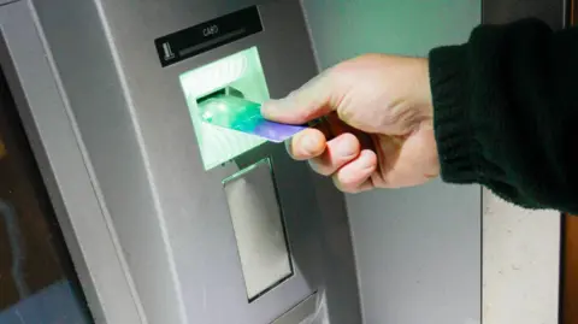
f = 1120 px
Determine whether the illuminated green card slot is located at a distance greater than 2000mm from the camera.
no
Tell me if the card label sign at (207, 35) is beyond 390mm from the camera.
yes
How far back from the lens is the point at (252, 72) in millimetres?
742mm
